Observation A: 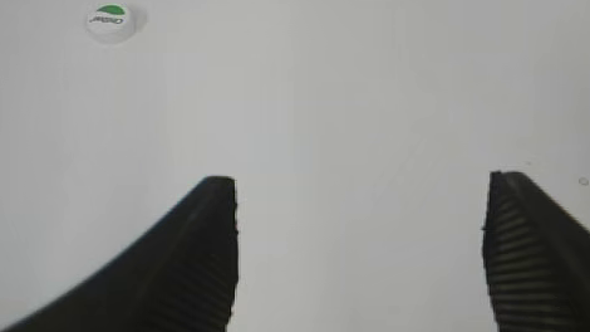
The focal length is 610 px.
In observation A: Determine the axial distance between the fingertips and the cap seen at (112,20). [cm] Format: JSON {"estimate_cm": 34.3}
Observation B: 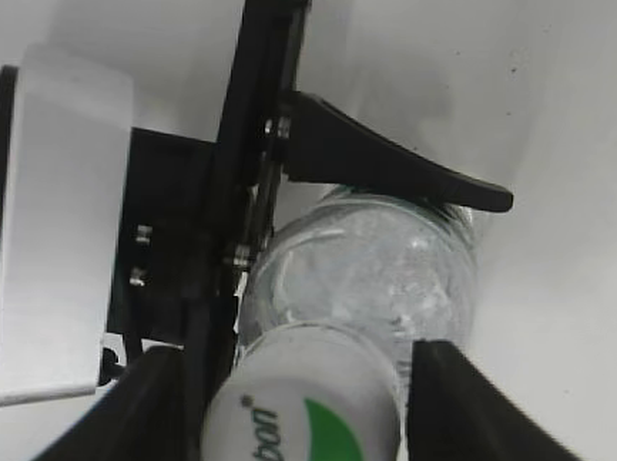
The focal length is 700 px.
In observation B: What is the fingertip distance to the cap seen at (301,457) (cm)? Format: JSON {"estimate_cm": 1.6}
